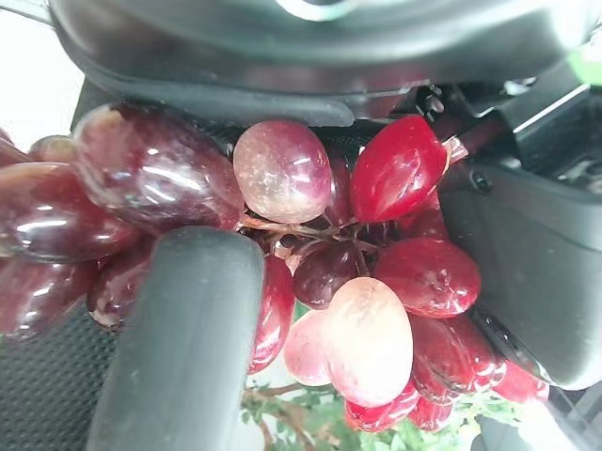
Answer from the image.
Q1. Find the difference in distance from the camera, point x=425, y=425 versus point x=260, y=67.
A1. Approximately 5.3 cm

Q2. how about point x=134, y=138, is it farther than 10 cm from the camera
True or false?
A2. False

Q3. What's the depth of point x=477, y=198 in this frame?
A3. Approximately 6.3 cm

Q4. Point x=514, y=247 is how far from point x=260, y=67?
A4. Approximately 6.0 cm

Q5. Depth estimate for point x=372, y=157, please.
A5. Approximately 7.1 cm

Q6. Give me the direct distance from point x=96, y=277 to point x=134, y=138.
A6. Approximately 4.2 cm

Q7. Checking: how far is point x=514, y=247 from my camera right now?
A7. Approximately 6.0 cm

